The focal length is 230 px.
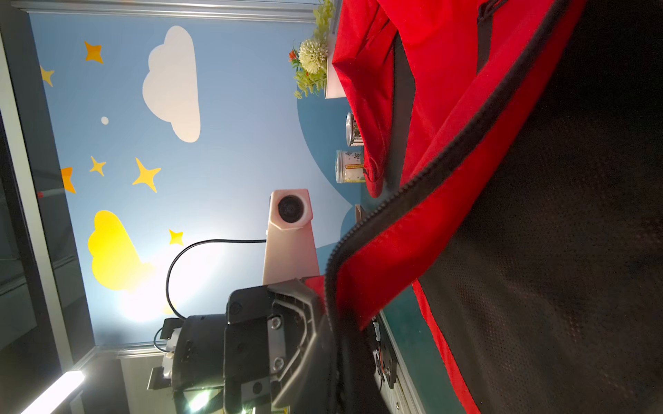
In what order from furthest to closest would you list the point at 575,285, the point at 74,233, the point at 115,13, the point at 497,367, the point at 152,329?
the point at 152,329 → the point at 74,233 → the point at 115,13 → the point at 497,367 → the point at 575,285

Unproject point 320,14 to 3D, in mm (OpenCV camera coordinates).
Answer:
(-26, -336, 472)

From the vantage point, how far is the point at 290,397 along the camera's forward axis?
122mm

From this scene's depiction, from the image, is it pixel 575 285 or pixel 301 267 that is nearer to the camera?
pixel 575 285

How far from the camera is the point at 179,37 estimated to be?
0.689m

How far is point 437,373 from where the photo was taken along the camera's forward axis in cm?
29.5

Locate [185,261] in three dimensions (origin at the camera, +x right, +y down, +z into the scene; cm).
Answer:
(-51.3, 23.1, 80.1)

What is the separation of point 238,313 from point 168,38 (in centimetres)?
84.8

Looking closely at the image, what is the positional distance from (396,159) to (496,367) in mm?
301

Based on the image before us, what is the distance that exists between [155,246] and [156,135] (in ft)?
1.143

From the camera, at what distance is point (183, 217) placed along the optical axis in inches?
30.60

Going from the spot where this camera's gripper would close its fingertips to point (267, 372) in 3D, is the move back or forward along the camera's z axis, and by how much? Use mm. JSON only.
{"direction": "forward", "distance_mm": 41}

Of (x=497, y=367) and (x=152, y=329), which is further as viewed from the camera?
(x=152, y=329)

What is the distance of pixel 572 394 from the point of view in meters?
0.133

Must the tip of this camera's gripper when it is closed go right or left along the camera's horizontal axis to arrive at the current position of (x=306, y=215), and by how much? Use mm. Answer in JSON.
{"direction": "left", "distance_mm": 22}

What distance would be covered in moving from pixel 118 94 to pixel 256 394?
91.5cm

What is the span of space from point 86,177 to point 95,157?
69 millimetres

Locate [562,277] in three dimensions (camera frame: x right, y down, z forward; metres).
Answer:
(0.137, 0.049, 0.138)

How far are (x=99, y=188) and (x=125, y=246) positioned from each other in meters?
0.193

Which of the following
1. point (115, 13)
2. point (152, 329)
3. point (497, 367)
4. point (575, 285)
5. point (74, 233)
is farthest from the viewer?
point (152, 329)

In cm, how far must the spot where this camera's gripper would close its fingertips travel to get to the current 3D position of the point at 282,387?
6.8

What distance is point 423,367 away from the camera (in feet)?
1.097

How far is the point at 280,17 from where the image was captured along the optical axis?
692 mm

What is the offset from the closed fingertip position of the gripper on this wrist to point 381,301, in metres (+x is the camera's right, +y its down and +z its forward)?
(0.021, -0.007, 0.002)

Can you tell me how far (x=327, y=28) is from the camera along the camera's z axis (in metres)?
0.473

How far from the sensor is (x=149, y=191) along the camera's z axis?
2.476 feet

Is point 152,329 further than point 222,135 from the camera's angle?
Yes
